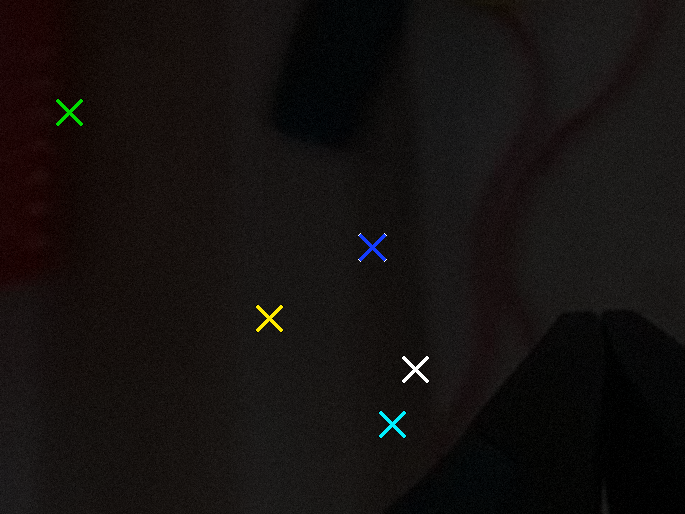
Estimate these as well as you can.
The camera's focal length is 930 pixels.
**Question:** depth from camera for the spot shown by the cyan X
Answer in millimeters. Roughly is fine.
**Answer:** Estimated at 211 mm.

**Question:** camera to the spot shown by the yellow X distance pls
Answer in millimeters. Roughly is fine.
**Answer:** 217 mm, roughly.

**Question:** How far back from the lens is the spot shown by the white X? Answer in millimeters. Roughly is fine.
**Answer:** It's roughly 211 mm from the lens.

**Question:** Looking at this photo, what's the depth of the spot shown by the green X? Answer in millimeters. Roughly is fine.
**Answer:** It's roughly 230 mm from the lens.

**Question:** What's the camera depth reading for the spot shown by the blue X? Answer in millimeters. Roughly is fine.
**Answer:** 216 mm, roughly.

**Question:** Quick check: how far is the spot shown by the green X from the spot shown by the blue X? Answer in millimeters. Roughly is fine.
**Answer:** About 78 mm, straight-line.

